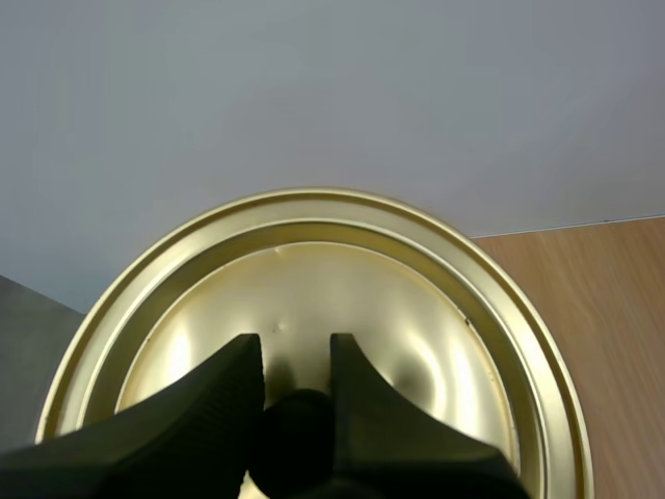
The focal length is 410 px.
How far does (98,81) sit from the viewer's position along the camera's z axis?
0.724 feet

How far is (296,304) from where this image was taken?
0.15 meters

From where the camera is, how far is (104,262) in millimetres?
395

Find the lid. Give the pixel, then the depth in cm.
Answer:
(312,301), 14.6 cm

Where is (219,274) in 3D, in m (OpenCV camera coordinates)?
(-0.045, 0.010, 0.151)

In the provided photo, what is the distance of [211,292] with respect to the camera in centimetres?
14.9

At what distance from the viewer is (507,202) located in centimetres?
33.0

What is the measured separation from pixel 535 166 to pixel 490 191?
0.04m

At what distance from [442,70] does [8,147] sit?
27.6 cm

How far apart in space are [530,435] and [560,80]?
0.654ft

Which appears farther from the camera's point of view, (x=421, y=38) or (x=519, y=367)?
(x=421, y=38)

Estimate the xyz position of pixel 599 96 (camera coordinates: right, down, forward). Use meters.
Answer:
(0.155, -0.091, 0.239)

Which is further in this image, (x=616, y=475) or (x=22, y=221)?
(x=22, y=221)

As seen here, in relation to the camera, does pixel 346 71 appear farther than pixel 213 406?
Yes

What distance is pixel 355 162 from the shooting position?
284 millimetres

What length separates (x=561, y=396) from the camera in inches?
4.61

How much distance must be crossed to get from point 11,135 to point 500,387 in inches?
12.10

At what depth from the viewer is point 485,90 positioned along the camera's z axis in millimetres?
234
